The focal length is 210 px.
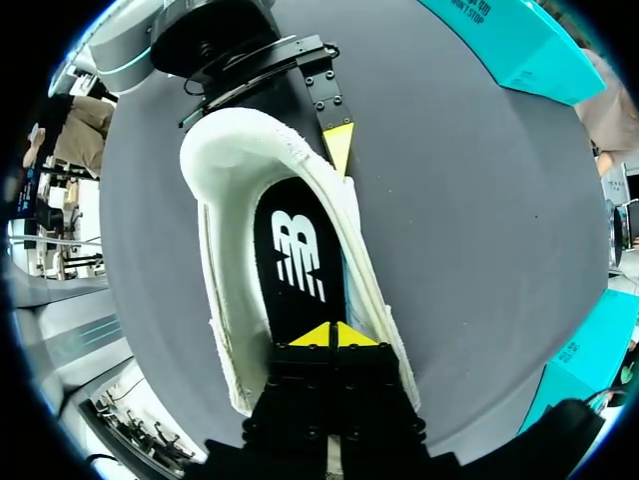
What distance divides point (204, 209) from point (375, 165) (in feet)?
0.43

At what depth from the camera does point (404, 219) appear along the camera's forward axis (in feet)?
0.53

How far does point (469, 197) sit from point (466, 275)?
7.0cm

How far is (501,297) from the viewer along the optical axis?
0.16m

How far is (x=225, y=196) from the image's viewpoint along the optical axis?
90 millimetres

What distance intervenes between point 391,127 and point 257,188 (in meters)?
0.13

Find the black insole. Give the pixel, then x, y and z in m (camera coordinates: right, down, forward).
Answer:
[301,251], at (-0.020, 0.003, 0.122)

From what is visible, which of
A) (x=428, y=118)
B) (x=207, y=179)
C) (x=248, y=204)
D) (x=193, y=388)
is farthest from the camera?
(x=193, y=388)

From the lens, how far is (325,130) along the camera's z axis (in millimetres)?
115

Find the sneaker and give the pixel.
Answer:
(235, 150)

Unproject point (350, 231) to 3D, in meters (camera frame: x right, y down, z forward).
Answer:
(0.006, -0.006, 0.085)

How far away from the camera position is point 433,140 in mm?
156

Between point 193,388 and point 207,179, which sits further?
point 193,388

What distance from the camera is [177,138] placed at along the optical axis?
169 millimetres

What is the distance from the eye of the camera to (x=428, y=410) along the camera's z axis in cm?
16.8

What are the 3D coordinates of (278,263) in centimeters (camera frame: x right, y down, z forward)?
(-3.5, 1.0, 12.3)

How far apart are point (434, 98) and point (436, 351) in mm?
246

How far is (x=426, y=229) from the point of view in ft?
0.53

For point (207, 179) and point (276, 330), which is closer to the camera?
point (207, 179)
